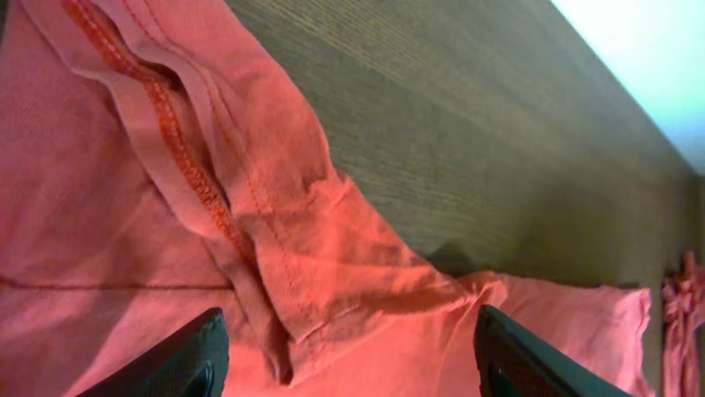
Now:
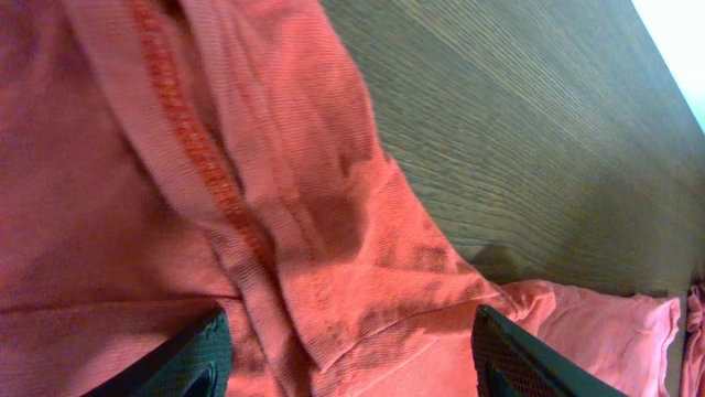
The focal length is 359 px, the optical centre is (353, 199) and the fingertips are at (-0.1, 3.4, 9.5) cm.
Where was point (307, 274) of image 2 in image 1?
[282, 268]
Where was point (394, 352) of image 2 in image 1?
[358, 329]
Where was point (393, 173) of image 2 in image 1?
[349, 188]
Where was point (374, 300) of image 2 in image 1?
[340, 289]
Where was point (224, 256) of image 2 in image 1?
[217, 256]
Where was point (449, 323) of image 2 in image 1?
[405, 307]
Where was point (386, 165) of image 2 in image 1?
[341, 182]
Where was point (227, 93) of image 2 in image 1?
[215, 139]
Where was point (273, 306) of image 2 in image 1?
[257, 293]
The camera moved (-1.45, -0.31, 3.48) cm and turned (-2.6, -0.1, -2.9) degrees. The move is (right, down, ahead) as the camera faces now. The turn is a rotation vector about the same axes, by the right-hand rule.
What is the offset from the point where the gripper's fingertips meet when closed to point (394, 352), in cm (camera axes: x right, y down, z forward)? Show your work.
In image 1: (358, 329)
Lens distortion: small
With the camera's turn undone = (358, 329) rotated by (2.6, 0.1, 2.9) degrees = (352, 311)
Parallax in x = 352 − 394 = -42 px
Pixels from centre = 352 − 353 = -1 px
Depth = (focal length × move right − pixels from centre × move ahead) / parallax = (359 × (-1.45) − (-1) × 3.48) / (-42) = (-520.55 − (-3.48)) / (-42) = -517.07 / (-42) = 12.3 cm
Right of the camera = (x − centre x) × depth / focal length = (394 − 353) × 12.3 / 359 = 1.4 cm
Down from the camera = (y − centre y) × depth / focal length = (352 − 199) × 12.3 / 359 = 5.2 cm
From the fingertips = (right, down, depth) − fingertips = (1.4, 5.2, 12.3) − (-0.1, 3.4, 9.5) = (1.5, 1.8, 2.8) cm
Between the fingers? no
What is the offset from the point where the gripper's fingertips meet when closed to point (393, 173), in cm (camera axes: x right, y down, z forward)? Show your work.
In image 1: (349, 188)
Lens distortion: small
With the camera's turn undone = (349, 188) rotated by (2.6, 0.1, 2.9) degrees = (351, 171)
Parallax in x = 351 − 393 = -42 px
Pixels from centre = 351 − 353 = -2 px
Depth = (focal length × move right − pixels from centre × move ahead) / parallax = (359 × (-1.45) − (-2) × 3.48) / (-42) = (-520.55 − (-6.96)) / (-42) = -513.59 / (-42) = 12.2 cm
Right of the camera = (x − centre x) × depth / focal length = (393 − 353) × 12.2 / 359 = 1.4 cm
Down from the camera = (y − centre y) × depth / focal length = (173 − 199) × 12.2 / 359 = -0.9 cm
From the fingertips = (right, down, depth) − fingertips = (1.4, -0.9, 12.2) − (-0.1, 3.4, 9.5) = (1.5, -4.3, 2.7) cm
Between the fingers? no
